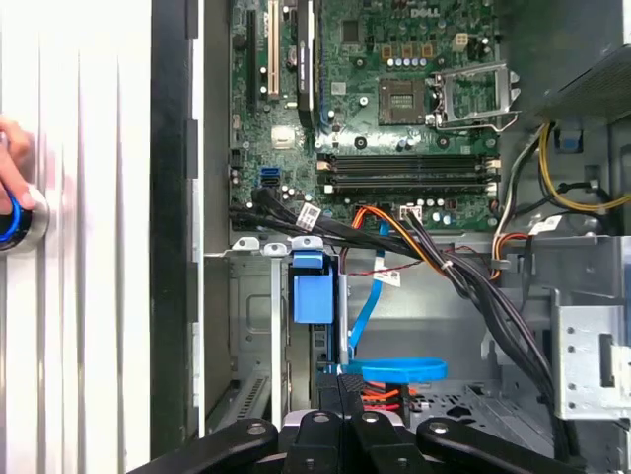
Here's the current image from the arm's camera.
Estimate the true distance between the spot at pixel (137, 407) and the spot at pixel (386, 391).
Best guess: 0.276 m.
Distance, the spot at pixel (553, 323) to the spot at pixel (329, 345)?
Roughly 0.126 m.
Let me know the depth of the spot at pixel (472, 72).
0.347 m, roughly.
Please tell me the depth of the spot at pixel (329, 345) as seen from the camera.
I'd say 0.222 m.
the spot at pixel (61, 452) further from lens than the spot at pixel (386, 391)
yes
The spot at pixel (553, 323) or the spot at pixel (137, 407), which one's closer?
Going with the spot at pixel (553, 323).
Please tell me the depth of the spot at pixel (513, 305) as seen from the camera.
That's 0.276 m.
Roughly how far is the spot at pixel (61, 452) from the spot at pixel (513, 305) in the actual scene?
I'd say 0.435 m.
